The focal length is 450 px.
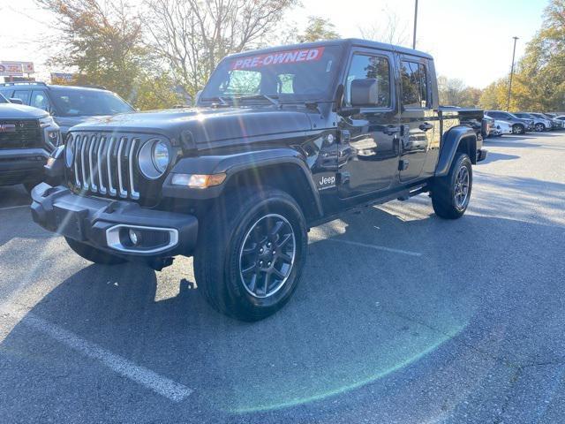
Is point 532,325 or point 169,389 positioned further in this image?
point 532,325

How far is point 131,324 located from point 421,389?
192cm

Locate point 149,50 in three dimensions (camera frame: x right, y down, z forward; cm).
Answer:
(-459, -556, 1552)

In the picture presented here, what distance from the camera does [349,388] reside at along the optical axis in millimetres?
2402

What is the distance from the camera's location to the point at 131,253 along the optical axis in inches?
105

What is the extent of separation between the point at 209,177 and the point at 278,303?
3.60 ft

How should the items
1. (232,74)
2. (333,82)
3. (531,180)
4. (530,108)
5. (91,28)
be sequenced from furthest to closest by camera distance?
1. (530,108)
2. (91,28)
3. (531,180)
4. (232,74)
5. (333,82)

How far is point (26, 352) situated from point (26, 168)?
377 centimetres

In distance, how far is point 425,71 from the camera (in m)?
5.12

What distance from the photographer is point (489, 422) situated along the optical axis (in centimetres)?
214

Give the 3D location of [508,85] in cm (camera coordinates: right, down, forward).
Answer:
(2714, -1518, 5388)

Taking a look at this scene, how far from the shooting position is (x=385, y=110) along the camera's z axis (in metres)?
4.25

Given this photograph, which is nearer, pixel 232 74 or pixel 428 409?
pixel 428 409

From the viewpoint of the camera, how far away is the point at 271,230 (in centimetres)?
313

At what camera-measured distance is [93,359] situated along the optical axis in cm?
267

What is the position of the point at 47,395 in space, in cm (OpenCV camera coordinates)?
(-122, 95, 234)

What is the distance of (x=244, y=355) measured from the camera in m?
2.72

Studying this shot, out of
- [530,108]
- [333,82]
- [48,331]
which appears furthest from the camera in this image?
[530,108]

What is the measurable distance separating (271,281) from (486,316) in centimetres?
156

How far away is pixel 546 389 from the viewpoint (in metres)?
2.38

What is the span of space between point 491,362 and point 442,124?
11.3ft

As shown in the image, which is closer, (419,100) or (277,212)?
(277,212)

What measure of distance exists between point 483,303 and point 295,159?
5.94 ft
